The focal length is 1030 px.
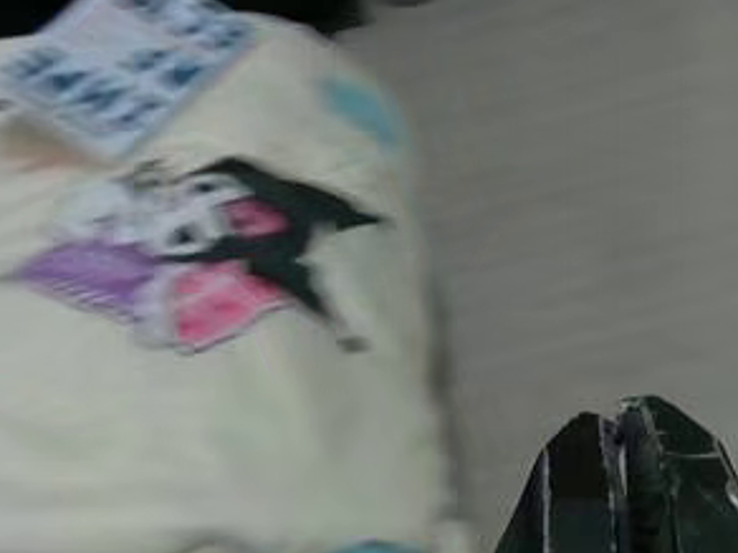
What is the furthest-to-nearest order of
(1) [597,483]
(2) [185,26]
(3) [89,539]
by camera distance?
1. (2) [185,26]
2. (3) [89,539]
3. (1) [597,483]

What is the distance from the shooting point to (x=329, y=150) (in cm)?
89.2

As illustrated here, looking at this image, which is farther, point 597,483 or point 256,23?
point 256,23

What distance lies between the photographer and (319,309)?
2.332ft

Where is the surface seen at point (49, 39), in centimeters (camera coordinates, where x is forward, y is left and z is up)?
(97.1, 27.2, 20.5)

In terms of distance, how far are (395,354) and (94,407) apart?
0.662ft

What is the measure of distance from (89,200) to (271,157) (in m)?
0.140

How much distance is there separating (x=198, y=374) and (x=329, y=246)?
17.5 cm

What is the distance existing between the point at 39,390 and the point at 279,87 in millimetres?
388

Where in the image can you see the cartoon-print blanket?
(36,337)

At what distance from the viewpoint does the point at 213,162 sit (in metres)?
0.838

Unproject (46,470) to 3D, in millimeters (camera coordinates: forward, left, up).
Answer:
(593, 172, -107)

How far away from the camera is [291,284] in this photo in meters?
0.716

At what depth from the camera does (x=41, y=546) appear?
1.815 ft

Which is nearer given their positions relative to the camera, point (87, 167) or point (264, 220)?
point (264, 220)

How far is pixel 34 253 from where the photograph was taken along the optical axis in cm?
77.2

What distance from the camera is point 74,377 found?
649 mm

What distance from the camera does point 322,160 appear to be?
878mm
